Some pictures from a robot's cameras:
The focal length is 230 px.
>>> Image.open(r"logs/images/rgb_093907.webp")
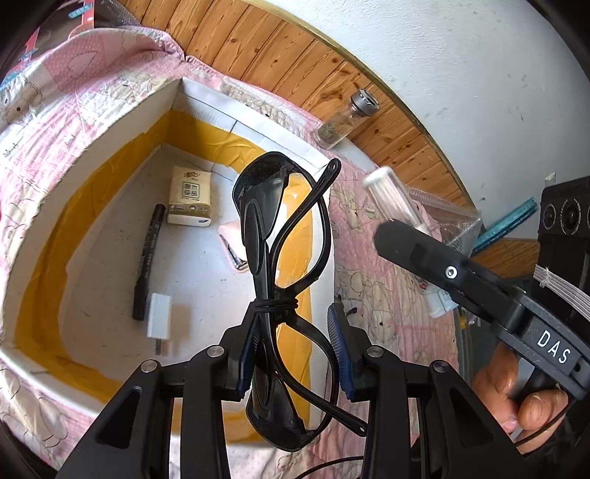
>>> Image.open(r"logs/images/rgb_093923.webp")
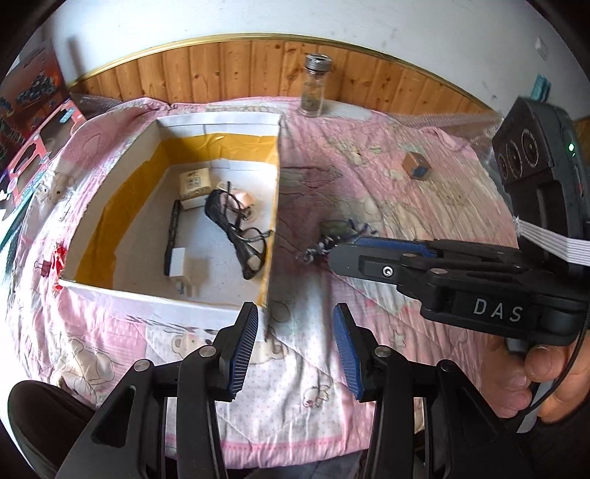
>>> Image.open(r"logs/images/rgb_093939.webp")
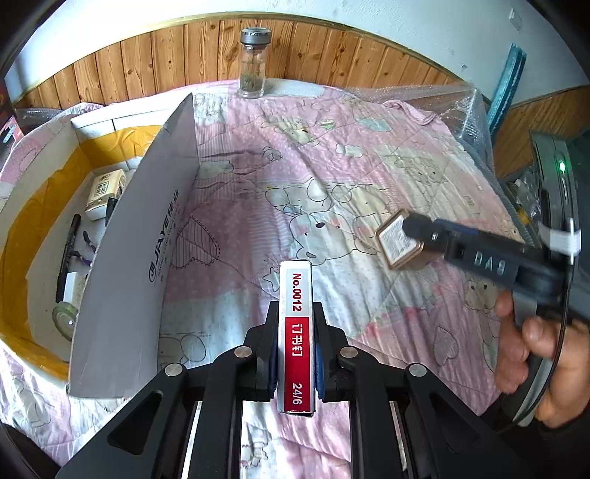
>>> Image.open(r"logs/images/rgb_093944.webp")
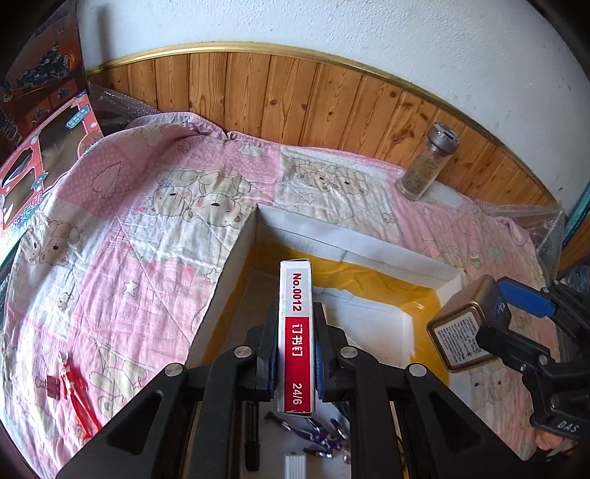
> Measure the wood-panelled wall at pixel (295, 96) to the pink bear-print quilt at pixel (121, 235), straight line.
~41.8 cm
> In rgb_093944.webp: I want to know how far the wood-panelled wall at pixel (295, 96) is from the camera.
~39.4 cm
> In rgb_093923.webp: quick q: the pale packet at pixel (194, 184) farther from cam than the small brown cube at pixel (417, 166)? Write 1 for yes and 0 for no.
0
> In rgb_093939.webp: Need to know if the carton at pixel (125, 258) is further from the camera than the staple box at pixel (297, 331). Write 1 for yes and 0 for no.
1
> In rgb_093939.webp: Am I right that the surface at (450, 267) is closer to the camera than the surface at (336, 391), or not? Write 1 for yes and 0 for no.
0
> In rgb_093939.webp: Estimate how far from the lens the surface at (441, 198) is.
~36.6 cm
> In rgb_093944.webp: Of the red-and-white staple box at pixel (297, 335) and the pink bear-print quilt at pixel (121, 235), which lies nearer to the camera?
the red-and-white staple box
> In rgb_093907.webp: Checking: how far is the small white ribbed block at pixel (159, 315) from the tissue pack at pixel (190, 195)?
~14.4 cm
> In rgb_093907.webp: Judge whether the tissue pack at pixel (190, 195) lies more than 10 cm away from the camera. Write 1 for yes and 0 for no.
1
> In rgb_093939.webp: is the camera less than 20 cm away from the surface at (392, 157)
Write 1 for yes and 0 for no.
0
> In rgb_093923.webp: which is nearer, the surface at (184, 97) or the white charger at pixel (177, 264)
the white charger at pixel (177, 264)
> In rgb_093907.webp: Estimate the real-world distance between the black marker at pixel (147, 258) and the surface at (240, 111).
~19.4 cm
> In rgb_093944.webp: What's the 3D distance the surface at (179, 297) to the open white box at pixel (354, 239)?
~21.2 cm
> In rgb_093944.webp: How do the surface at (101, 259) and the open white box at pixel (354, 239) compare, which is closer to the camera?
the open white box at pixel (354, 239)
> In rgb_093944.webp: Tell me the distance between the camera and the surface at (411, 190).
~45.7 cm
